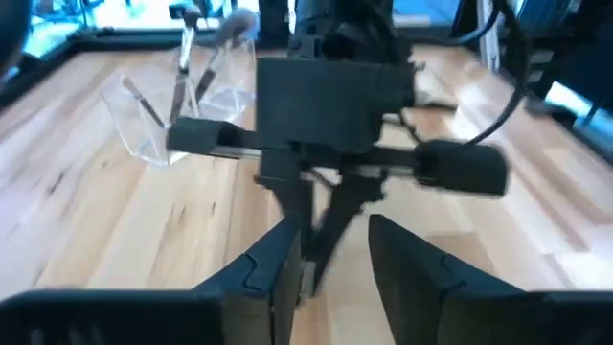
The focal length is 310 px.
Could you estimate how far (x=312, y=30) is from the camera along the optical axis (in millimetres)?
173

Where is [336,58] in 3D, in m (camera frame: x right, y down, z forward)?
(0.016, -0.064, 0.172)

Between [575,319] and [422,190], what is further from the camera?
[422,190]

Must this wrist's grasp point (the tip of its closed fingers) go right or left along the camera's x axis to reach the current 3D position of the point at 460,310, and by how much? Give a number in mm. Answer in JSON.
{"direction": "right", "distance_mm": 17}

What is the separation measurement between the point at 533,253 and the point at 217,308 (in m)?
0.295

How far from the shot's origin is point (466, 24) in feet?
1.899

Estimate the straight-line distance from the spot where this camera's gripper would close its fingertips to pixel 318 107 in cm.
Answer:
4.6

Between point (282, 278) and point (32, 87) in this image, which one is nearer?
point (282, 278)

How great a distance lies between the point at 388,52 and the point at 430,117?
26.8 centimetres

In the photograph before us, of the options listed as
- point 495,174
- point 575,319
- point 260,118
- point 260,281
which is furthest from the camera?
point 495,174

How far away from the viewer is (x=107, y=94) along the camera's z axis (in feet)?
1.474

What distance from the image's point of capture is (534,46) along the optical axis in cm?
60.3

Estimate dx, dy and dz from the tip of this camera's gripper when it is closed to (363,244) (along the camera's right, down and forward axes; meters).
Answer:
(0.035, 0.038, 0.148)

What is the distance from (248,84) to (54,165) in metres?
0.260

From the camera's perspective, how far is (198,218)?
0.277 meters

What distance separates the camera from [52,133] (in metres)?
0.373

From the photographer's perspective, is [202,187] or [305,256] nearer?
[305,256]

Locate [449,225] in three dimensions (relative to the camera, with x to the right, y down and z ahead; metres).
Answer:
(0.124, 0.044, 0.272)

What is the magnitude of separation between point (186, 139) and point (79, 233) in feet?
0.553

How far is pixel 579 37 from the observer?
0.595 meters

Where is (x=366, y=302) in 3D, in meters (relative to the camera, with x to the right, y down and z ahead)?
(0.041, 0.090, 0.220)

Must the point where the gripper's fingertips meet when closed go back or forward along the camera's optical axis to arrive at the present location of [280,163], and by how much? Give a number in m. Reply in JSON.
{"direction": "forward", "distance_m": 0.063}

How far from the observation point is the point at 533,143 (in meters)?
0.366

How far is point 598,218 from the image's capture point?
0.915 feet

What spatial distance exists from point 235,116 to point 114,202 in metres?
0.175

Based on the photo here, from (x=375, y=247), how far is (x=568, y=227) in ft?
0.898

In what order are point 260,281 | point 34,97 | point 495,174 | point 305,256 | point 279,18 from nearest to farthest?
point 260,281
point 495,174
point 305,256
point 34,97
point 279,18
